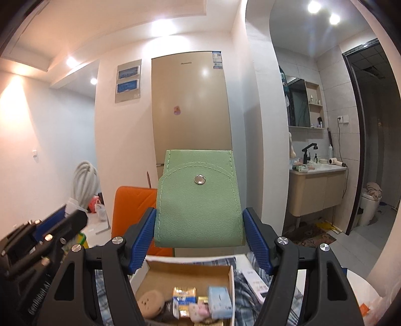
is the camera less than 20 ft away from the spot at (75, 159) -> Yes.
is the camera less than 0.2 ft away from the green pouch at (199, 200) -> No.
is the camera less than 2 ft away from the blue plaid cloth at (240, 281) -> Yes.
